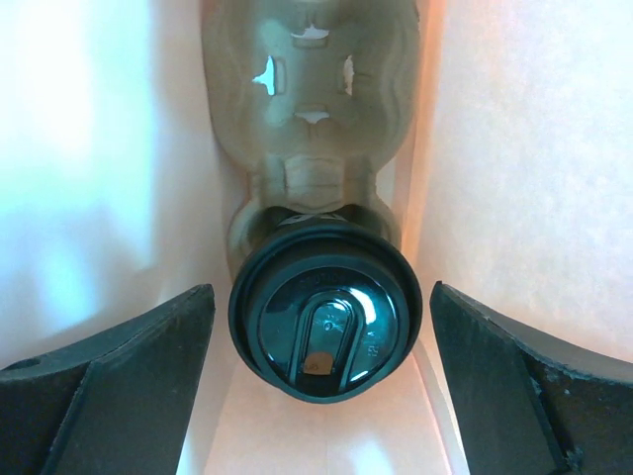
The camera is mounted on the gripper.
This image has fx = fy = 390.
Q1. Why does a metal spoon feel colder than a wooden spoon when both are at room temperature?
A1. Metal conducts heat away from the hand more quickly than wood does.

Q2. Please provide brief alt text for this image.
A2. Gripper fingers flanking a round black object

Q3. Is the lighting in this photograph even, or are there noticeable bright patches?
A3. The lighting is uneven, with bright, washed-out patches on the pale surface at the left.

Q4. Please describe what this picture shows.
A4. Two dark gripper fingers are positioned on either side of a round, glossy black object, which sits at the end of a translucent, greyish-brown molded holder between pale surfaces.

Q5. For this image, determine the depth of the point at (434, 300). Reply in plain English.
A5. Looks like 0.143 m.

